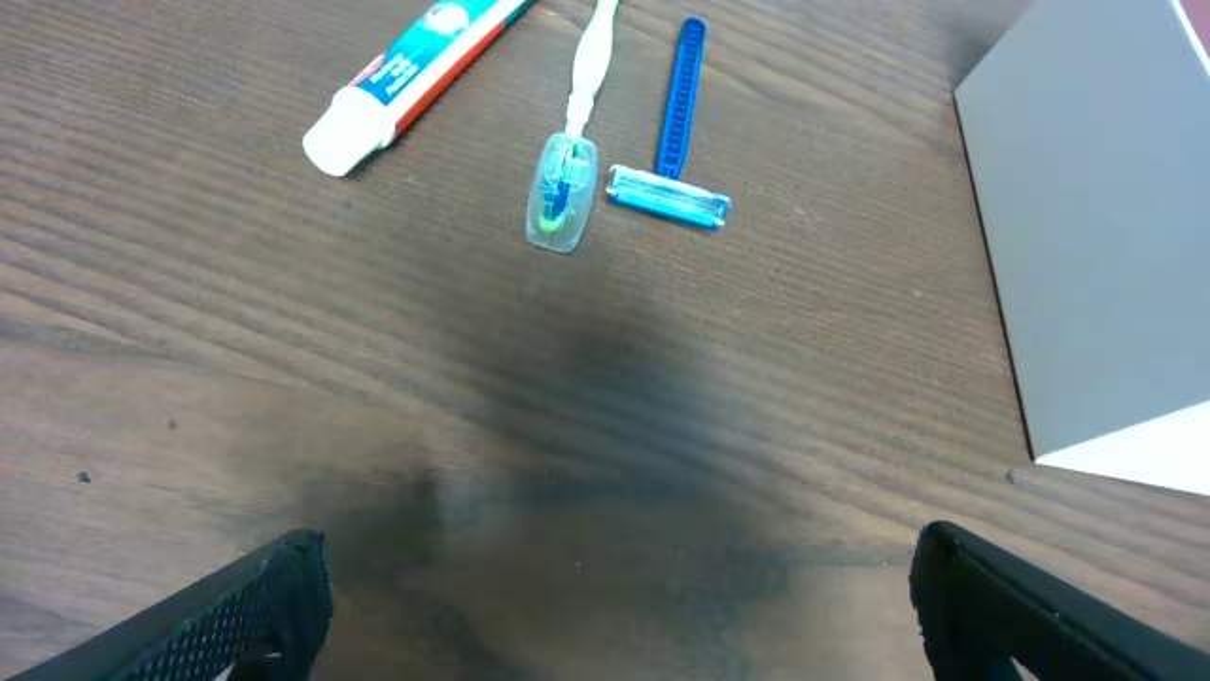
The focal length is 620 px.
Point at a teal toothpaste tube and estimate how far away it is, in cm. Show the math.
Position in the image: (401, 82)
Opposite edges: (390, 47), (436, 94)
Apparent size = sqrt((436 - 390)^2 + (94 - 47)^2) = 66 px
Actual size: about 2.1 cm
Distance from the camera = focal length * actual size / apparent size = 620 * 2.1 / 66 = 19.7 cm
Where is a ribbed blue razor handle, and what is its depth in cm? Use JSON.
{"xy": [691, 46], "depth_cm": 26.2}
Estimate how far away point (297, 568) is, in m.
0.090
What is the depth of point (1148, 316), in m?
0.179
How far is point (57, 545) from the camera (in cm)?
14.5
